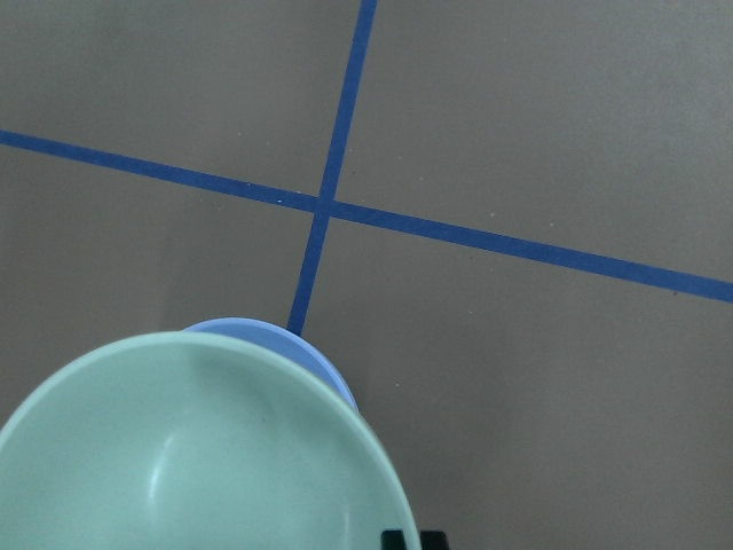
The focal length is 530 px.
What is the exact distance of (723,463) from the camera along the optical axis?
26.7 cm

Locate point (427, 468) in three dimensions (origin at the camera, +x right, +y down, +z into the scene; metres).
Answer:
(0.034, 0.110, 0.297)

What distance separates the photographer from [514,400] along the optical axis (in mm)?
290

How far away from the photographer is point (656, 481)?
0.27m

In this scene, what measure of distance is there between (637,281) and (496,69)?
142mm

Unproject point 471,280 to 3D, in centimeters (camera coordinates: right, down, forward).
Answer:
(5.9, 0.4, 30.0)

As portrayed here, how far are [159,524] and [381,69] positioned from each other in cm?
26.4

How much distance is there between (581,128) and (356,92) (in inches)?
5.19

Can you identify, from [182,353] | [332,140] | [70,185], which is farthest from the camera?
[70,185]

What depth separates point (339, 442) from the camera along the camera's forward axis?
0.19 meters

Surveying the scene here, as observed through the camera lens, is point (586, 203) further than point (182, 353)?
Yes

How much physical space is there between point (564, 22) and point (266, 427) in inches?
10.64

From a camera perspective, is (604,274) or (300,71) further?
(300,71)

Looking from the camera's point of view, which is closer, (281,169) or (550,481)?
(550,481)

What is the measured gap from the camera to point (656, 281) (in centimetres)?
27.9

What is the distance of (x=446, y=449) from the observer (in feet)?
0.97

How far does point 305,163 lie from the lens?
32.5 centimetres

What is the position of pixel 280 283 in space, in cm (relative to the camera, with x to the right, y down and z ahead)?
(-5.3, 0.6, 32.3)

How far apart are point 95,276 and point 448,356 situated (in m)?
0.24

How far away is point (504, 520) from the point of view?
0.939 feet

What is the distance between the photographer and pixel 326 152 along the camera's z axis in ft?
1.06

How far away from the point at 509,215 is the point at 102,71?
289 mm

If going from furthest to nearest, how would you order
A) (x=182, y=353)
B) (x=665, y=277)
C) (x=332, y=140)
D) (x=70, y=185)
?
(x=70, y=185)
(x=332, y=140)
(x=665, y=277)
(x=182, y=353)
